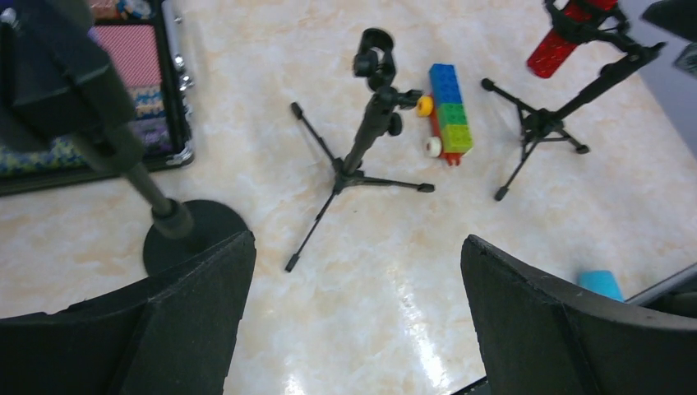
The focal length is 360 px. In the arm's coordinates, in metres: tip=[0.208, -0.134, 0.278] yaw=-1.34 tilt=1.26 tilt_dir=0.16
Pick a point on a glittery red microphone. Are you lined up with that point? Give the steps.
Glittery red microphone: pixel (555, 48)
Where the gripper would land if it went straight down: (301, 303)
Error right in the image ≈ 0.277 m
Error up in the image ≈ 0.289 m
Image right, in the arm's axes = (cos(yaw), sin(yaw)) = (cos(-1.34), sin(-1.34)) = (0.229, -0.973)
Image up, in the arm's axes = (-sin(yaw), cos(yaw)) = (0.973, 0.229)
Move = error right × image right + error up × image up = 0.277 × (0.229, -0.973) + 0.289 × (0.973, 0.229) = (0.345, -0.203) m
Goal = tip + move = (0.208, -0.134) + (0.345, -0.203) = (0.553, -0.337) m
Distance to move = √(0.345² + (-0.203)²) = 0.400 m
Lined up (within 0.02 m)? 0.400 ≥ 0.02, so no
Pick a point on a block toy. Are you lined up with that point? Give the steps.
Block toy: pixel (441, 106)
Where the gripper would land if it went straight down: (301, 303)
Error right in the image ≈ 0.166 m
Error up in the image ≈ 0.251 m
Image right, in the arm's axes = (cos(yaw), sin(yaw)) = (cos(-1.34), sin(-1.34)) = (0.229, -0.973)
Image up, in the arm's axes = (-sin(yaw), cos(yaw)) = (0.973, 0.229)
Move = error right × image right + error up × image up = 0.166 × (0.229, -0.973) + 0.251 × (0.973, 0.229) = (0.282, -0.104) m
Goal = tip + move = (0.208, -0.134) + (0.282, -0.104) = (0.490, -0.238) m
Distance to move = √(0.282² + (-0.104)²) = 0.301 m
Lined up (within 0.02 m)? 0.301 ≥ 0.02, so no
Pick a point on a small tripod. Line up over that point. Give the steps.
Small tripod: pixel (380, 118)
Where the gripper would land if it went straight down: (301, 303)
Error right in the image ≈ 0.041 m
Error up in the image ≈ 0.128 m
Image right, in the arm's axes = (cos(yaw), sin(yaw)) = (cos(-1.34), sin(-1.34)) = (0.229, -0.973)
Image up, in the arm's axes = (-sin(yaw), cos(yaw)) = (0.973, 0.229)
Move = error right × image right + error up × image up = 0.041 × (0.229, -0.973) + 0.128 × (0.973, 0.229) = (0.134, -0.011) m
Goal = tip + move = (0.208, -0.134) + (0.134, -0.011) = (0.342, -0.145) m
Distance to move = √(0.134² + (-0.011)²) = 0.134 m
Lined up before the move (within 0.02 m)? 0.134 ≥ 0.02, so no
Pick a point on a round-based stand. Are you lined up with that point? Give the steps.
Round-based stand: pixel (219, 222)
Where the gripper would land if it went straight down: (301, 303)
Error right in the image ≈ -0.095 m
Error up in the image ≈ 0.081 m
Image right, in the arm's axes = (cos(yaw), sin(yaw)) = (cos(-1.34), sin(-1.34)) = (0.229, -0.973)
Image up, in the arm's axes = (-sin(yaw), cos(yaw)) = (0.973, 0.229)
Move = error right × image right + error up × image up = -0.095 × (0.229, -0.973) + 0.081 × (0.973, 0.229) = (0.057, 0.111) m
Goal = tip + move = (0.208, -0.134) + (0.057, 0.111) = (0.265, -0.023) m
Distance to move = √(0.057² + 0.111²) = 0.125 m
Lined up (within 0.02 m)? 0.125 ≥ 0.02, so no
